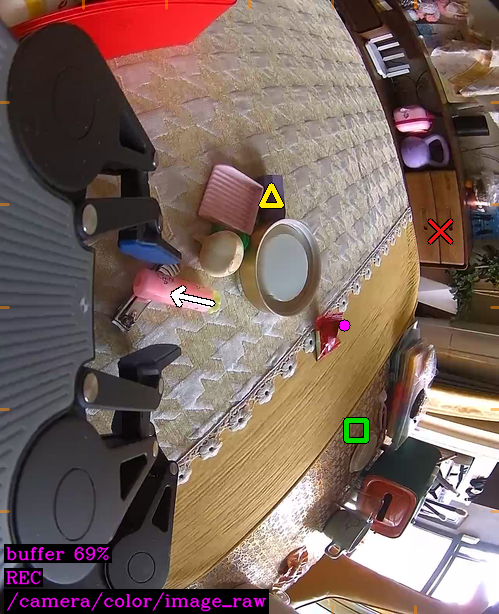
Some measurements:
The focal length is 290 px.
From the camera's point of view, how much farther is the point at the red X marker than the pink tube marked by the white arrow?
Approx. 104.7cm
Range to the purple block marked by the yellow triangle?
Approx. 20.9cm
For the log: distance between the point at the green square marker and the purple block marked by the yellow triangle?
Approx. 38.9cm
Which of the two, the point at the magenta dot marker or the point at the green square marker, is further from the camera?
The point at the green square marker
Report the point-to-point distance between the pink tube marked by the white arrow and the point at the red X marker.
Approx. 153.9cm
